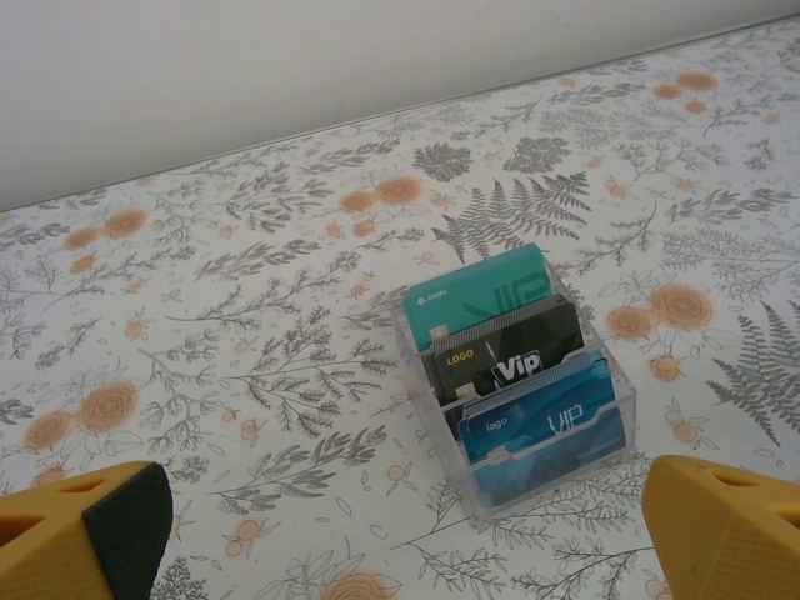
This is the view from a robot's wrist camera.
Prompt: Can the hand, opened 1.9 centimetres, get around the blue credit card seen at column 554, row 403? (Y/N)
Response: N

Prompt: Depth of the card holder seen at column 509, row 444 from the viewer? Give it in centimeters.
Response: roughly 26.3 centimetres

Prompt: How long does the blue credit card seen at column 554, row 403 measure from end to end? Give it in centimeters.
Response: roughly 8.9 centimetres

